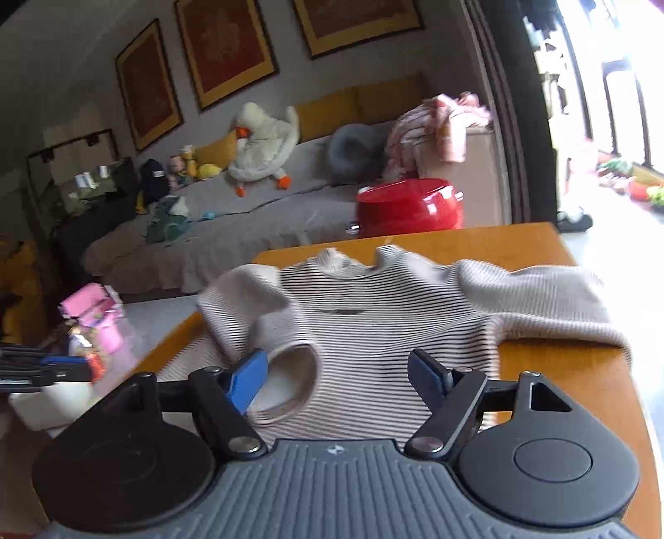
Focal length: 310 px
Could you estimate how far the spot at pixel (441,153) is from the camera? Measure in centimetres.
78
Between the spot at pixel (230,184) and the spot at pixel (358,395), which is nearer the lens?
spot at pixel (358,395)
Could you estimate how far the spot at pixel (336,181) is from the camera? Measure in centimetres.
152
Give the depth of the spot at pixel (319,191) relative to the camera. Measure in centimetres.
148
